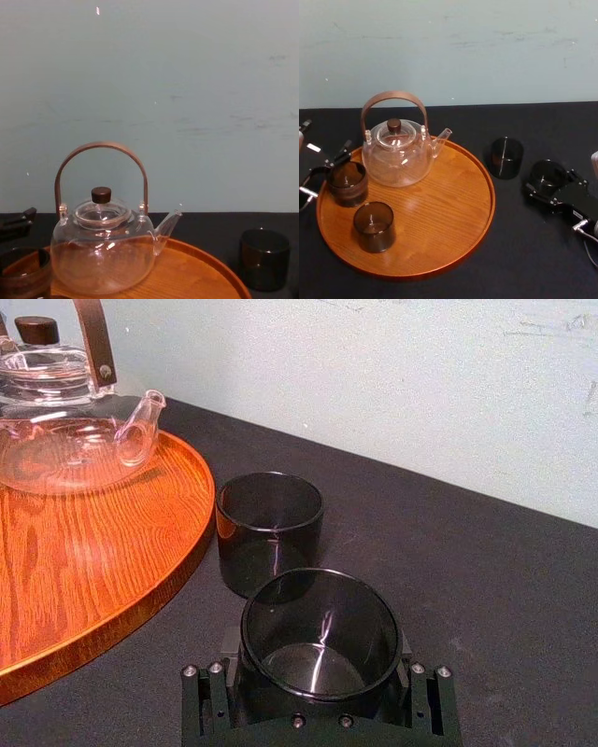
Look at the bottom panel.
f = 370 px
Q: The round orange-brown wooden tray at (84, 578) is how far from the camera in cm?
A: 23.3 centimetres.
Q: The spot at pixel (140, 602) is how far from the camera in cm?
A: 20.6 centimetres.
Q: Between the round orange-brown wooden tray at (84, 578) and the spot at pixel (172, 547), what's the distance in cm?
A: 5.8 centimetres.
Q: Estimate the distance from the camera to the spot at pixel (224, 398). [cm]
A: 48.0 centimetres.
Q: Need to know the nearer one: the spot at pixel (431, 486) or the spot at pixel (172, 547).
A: The spot at pixel (172, 547).
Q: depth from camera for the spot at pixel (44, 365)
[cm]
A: 27.1 centimetres.
